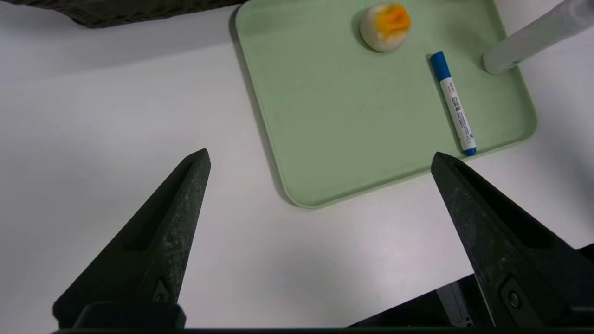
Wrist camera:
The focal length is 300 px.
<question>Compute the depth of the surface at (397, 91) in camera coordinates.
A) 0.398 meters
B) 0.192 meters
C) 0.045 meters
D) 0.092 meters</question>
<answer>A</answer>
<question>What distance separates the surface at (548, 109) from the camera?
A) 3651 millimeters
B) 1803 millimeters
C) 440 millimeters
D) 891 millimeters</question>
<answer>C</answer>
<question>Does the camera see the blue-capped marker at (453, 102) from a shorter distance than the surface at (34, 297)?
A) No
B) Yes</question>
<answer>A</answer>
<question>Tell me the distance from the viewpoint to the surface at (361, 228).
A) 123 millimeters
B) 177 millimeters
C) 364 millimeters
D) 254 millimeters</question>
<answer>C</answer>
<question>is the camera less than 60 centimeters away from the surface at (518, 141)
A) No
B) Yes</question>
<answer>B</answer>
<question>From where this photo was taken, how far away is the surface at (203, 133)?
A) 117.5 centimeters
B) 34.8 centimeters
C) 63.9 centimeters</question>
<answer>B</answer>
